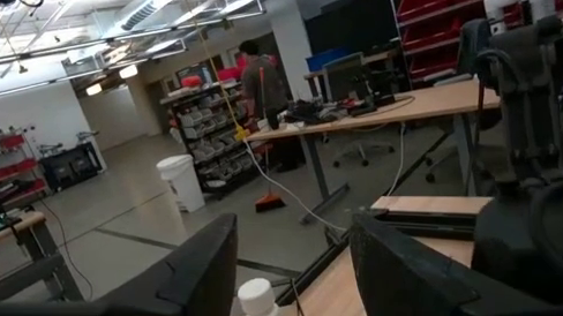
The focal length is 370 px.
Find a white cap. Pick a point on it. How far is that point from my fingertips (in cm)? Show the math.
Where the fingertips would meet: at (301, 232), depth ≈ 11.0 cm
White cap: at (255, 291), depth ≈ 35.3 cm
Ahead = object depth − fingertip depth = 35.3 − 11.0 = 24.3 cm
Right of the fingertips ≈ -2.0 cm
Down from the fingertips ≈ 9.9 cm
Total distance = √(ahead² + right² + down²) = √(24.3² + (-2.0)² + 9.9²) = 26.3 cm
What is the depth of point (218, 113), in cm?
419.2
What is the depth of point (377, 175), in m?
3.38
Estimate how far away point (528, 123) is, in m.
0.32
